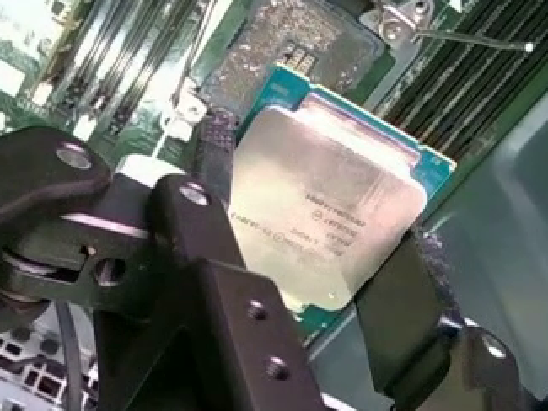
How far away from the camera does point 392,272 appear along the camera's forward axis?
15.0cm

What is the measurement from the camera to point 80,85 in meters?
0.269

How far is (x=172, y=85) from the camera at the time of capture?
0.897 feet

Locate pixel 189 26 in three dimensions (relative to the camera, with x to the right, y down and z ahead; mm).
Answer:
(-33, -69, 263)

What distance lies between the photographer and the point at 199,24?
26.3 cm

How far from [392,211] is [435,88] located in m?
0.143

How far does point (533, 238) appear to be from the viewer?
9.34 inches

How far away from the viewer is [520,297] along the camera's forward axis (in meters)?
0.225

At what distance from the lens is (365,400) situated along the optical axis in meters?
0.268

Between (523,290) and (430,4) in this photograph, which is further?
(430,4)

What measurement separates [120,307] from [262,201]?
0.046 meters

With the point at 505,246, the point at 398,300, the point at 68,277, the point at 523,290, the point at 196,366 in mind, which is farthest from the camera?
the point at 505,246

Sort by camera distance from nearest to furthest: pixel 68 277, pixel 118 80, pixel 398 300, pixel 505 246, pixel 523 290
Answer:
pixel 68 277, pixel 398 300, pixel 523 290, pixel 505 246, pixel 118 80

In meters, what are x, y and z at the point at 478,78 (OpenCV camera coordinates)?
(0.081, -0.050, 0.272)

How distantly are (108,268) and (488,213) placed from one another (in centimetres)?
19.9

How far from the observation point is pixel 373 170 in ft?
0.461

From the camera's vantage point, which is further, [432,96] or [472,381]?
[432,96]

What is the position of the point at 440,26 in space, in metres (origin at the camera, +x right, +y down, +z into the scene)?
(0.064, -0.068, 0.263)

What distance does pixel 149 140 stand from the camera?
28.8cm

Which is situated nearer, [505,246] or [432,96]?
[505,246]

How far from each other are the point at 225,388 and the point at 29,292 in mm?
42

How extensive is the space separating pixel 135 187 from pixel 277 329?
0.142 feet

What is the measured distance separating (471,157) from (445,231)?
0.109ft
